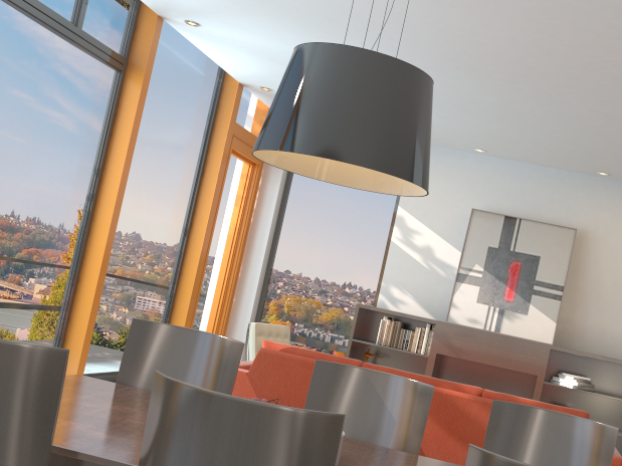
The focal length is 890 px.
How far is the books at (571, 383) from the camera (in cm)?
956.3
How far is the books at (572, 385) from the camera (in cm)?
956.2
